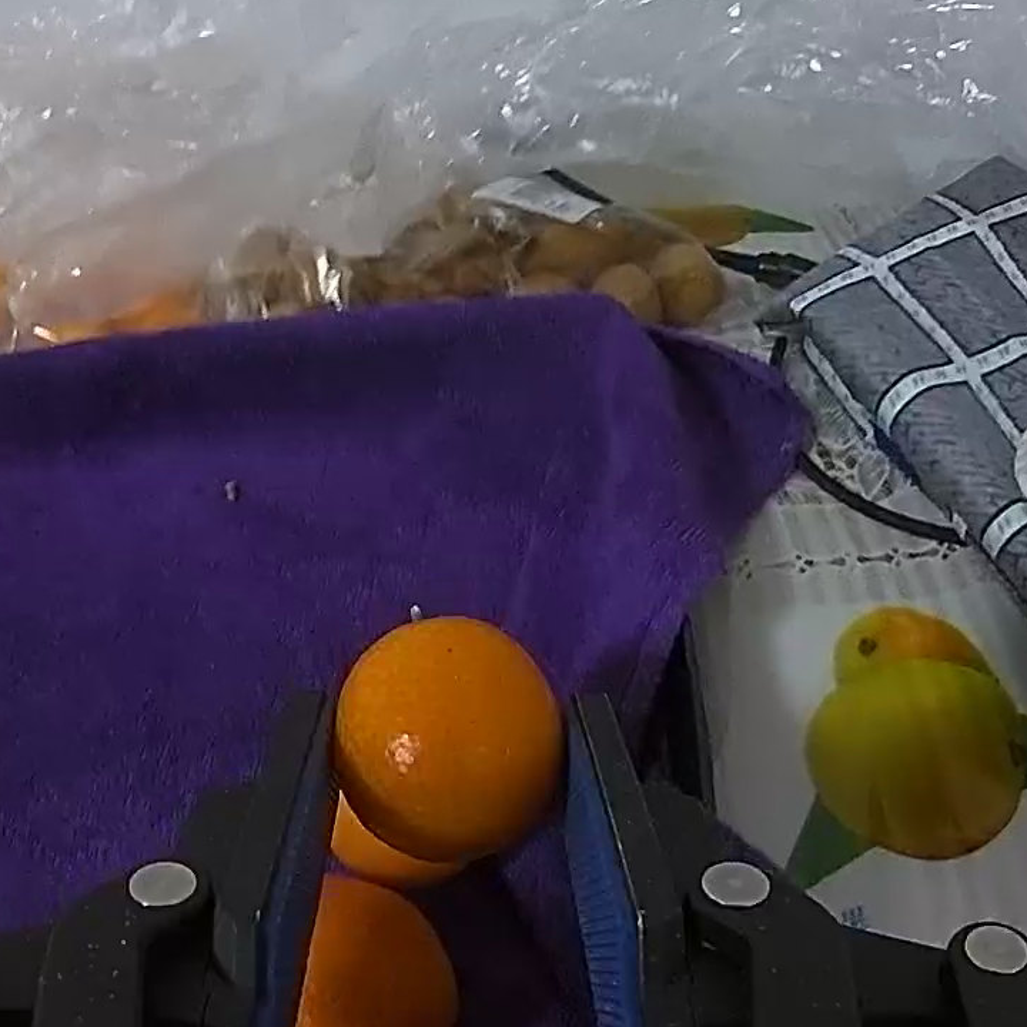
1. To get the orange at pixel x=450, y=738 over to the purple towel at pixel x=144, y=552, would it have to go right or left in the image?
left
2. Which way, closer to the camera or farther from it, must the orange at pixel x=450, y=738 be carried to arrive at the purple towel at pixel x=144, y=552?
farther
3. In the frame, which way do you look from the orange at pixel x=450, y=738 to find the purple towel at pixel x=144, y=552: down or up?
up
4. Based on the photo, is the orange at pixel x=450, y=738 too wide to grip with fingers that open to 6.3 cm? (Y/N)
N
